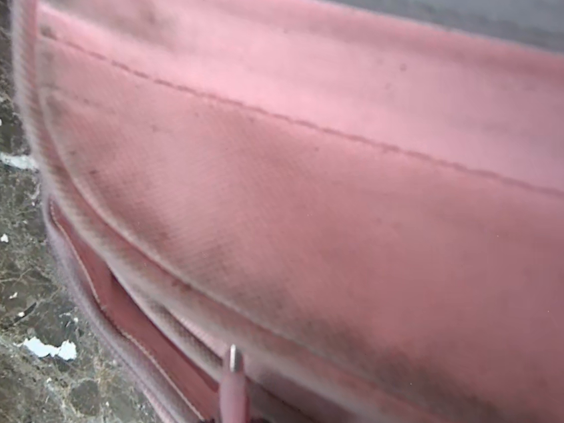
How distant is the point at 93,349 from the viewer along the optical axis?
203 millimetres

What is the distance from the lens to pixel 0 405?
8.59 inches

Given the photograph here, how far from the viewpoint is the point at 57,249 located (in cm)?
19.7

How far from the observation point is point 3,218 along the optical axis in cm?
20.8

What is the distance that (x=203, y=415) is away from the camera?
0.465ft
